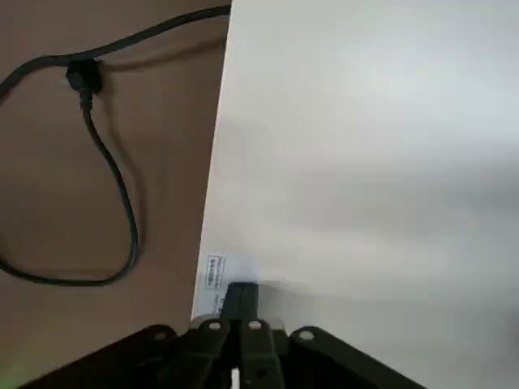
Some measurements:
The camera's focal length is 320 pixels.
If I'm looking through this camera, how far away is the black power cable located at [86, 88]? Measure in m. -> 0.324 m
